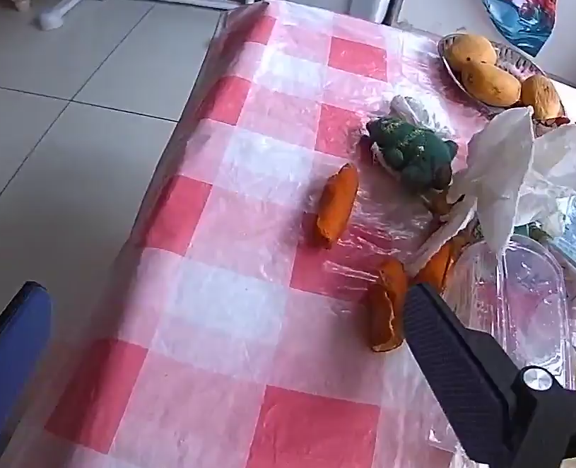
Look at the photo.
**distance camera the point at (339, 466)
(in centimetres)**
Roughly 16.9 centimetres.

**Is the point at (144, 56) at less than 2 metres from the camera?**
yes

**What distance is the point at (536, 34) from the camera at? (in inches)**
Approximately 41.5 inches.

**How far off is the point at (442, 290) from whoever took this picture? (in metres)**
Roughly 0.218 metres.

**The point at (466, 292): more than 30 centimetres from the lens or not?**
no

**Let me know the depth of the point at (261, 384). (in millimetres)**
The point at (261, 384) sits about 186 millimetres away.

